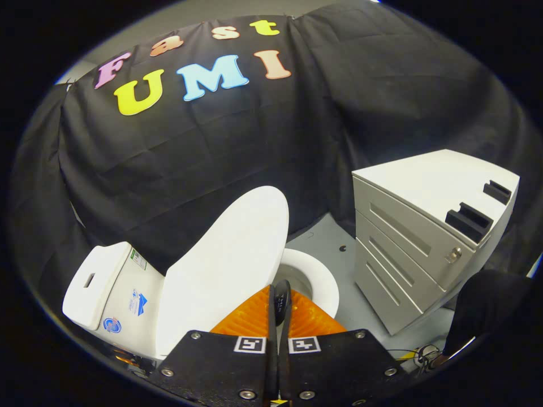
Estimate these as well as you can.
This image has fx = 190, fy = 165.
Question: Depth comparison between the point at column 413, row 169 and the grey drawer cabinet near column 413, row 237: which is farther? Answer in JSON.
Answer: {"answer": "point at column 413, row 169"}

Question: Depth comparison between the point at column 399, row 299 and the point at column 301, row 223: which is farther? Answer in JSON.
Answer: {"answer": "point at column 301, row 223"}

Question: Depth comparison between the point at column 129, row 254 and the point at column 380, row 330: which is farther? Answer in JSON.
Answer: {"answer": "point at column 380, row 330"}

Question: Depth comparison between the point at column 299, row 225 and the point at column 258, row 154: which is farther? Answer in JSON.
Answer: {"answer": "point at column 299, row 225"}

